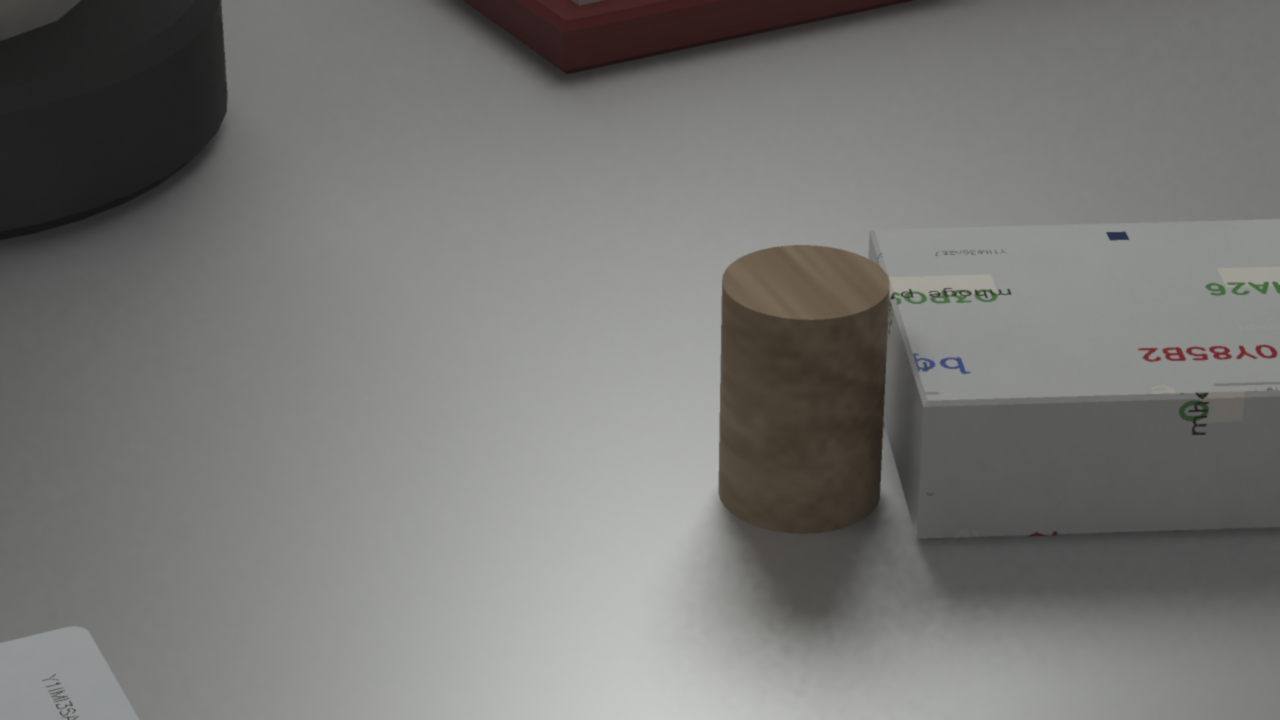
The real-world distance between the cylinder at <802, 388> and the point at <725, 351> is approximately 1.7 centimetres.
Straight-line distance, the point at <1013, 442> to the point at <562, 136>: 20.0 centimetres.
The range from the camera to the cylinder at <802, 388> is 53.7 centimetres.
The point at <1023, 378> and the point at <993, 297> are 3.2 centimetres apart.
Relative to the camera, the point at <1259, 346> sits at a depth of 55.4 centimetres.
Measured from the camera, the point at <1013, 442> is 54.0 centimetres away.
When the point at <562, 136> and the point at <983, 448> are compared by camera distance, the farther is the point at <562, 136>.
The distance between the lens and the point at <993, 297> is 57.2 centimetres.
